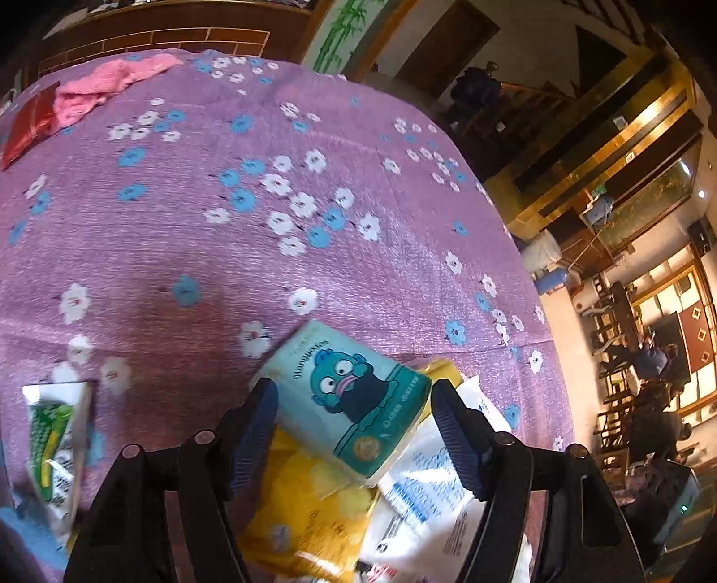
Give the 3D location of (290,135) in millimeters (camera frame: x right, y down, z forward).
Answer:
(-63, -173, 230)

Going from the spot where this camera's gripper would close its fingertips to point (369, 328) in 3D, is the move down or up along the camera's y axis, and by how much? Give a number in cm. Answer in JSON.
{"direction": "up", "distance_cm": 2.3}

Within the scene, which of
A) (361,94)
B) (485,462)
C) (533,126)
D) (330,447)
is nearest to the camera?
(485,462)

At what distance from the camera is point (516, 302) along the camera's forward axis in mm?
284

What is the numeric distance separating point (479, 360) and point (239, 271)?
0.649ft

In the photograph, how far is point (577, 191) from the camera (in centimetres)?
135.6

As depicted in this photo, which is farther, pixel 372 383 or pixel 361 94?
pixel 361 94

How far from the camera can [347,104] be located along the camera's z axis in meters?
0.312

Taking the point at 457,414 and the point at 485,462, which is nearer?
the point at 485,462

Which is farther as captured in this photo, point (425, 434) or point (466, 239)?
point (466, 239)

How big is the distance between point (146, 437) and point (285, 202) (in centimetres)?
18.1

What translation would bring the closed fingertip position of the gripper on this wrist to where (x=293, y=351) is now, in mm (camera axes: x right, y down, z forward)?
(-30, -14, 2)

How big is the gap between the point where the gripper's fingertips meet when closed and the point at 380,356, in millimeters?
18

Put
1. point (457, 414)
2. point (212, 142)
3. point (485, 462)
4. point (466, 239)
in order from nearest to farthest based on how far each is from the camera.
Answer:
point (485, 462), point (457, 414), point (212, 142), point (466, 239)

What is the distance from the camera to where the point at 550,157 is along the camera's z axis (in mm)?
1330

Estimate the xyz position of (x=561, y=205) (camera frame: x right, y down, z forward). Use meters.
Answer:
(1.556, -0.780, 1.521)

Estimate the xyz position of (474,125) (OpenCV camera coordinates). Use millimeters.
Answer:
(1302, -1990, 2275)

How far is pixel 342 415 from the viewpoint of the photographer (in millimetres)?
114

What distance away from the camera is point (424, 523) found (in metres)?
0.114

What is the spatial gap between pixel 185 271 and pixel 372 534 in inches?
7.06

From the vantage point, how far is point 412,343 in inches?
7.53

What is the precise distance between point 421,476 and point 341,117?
14.81 inches

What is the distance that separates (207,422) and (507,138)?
345.8 centimetres

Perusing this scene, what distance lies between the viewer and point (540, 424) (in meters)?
0.226

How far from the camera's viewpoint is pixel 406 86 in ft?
10.404

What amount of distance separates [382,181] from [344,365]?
0.683 feet

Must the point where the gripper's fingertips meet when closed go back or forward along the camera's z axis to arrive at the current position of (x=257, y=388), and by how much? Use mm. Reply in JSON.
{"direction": "back", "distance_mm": 27}
